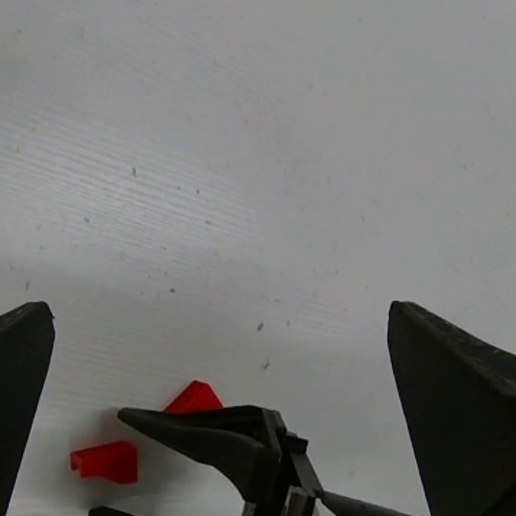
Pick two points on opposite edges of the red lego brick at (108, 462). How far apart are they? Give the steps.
Physical span ~ 3.5 cm
Edges: (70, 462), (136, 462)
Apparent span = 136 - 70 = 66 px
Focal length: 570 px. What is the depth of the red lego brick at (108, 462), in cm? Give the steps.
Distance from the camera = focal length * physical span / apparent span = 570 * 3.5 / 66 = 30.2 cm
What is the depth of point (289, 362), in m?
0.391
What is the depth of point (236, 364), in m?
0.364
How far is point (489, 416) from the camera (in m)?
0.090
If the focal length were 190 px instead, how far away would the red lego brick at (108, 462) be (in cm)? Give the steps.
Distance from the camera = focal length * physical span / apparent span = 190 * 3.5 / 66 = 10.1 cm
